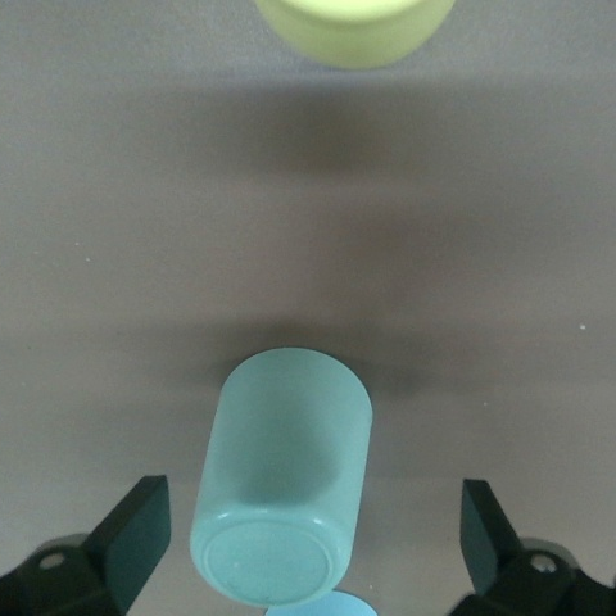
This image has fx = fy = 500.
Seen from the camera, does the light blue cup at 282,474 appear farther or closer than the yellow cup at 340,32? Farther.
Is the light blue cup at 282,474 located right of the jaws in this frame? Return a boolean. False
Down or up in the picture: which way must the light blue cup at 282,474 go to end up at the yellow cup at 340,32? Up.
